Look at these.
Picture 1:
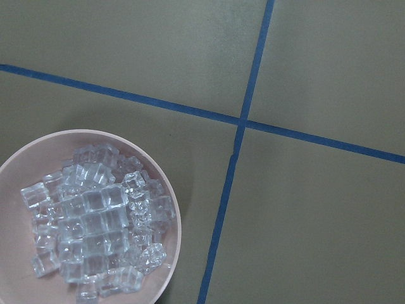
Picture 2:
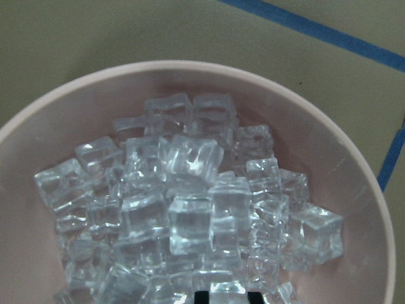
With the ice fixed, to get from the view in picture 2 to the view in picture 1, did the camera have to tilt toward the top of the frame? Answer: Yes
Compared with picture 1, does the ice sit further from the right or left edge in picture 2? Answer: Left
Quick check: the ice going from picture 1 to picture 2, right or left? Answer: Right
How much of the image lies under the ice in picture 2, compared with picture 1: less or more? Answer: More
